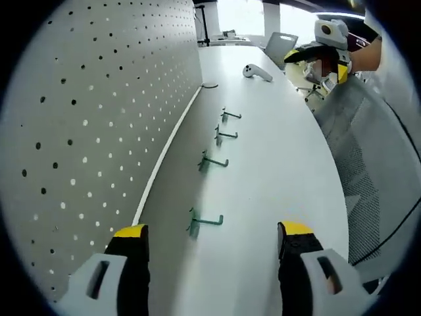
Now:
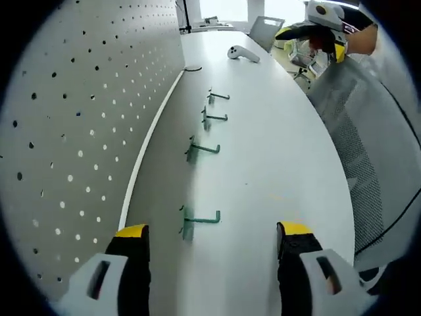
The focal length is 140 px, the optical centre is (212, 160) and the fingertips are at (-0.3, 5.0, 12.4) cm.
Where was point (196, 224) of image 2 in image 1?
[201, 224]
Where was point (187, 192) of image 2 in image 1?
[196, 197]
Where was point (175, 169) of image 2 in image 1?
[187, 178]
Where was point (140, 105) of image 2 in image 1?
[150, 115]
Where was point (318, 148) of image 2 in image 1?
[319, 164]
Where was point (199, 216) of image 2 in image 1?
[205, 218]
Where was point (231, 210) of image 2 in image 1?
[236, 216]
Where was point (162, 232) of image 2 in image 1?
[169, 230]
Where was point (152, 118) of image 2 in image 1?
[169, 132]
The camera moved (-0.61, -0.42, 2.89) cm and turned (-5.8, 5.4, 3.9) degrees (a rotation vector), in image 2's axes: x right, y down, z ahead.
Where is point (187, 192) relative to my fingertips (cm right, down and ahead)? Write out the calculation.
Same point in image 1: (196, 197)
Lens distortion: small
Corrected for the turn = (196, 197) rotated by (5.8, -5.4, -3.9) degrees = (185, 184)
Disparity in y = 184 - 192 = -8 px, too small to triangulate
Estimated depth ≈ 17.2 cm
Right of the camera = (x - centre x) × depth / focal length = (187 - 212) × 17.2 / 140 = -3.1 cm
Down from the camera = (y - centre y) × depth / focal length = (192 - 160) × 17.2 / 140 = 3.9 cm
From the fingertips = (right, down, depth) - fingertips = (-3.1, 3.9, 17.2) - (-0.3, 5.0, 12.4) = (-2.8, -1.1, 4.8) cm
Between the fingers? no
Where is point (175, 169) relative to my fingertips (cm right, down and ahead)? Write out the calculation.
Same point in image 1: (187, 178)
Lens distortion: small
Corrected for the turn = (187, 178) rotated by (5.8, -5.4, -3.9) degrees = (174, 166)
Disparity in y = 166 - 169 = -3 px, too small to triangulate
Estimated depth ≈ 19.0 cm
Right of the camera ≈ -5.2 cm
Down from the camera ≈ 1.2 cm
From the fingertips = (right, down, depth) - fingertips = (-5.2, 1.2, 19.0) - (-0.3, 5.0, 12.4) = (-4.9, -3.8, 6.6) cm
Between the fingers? no
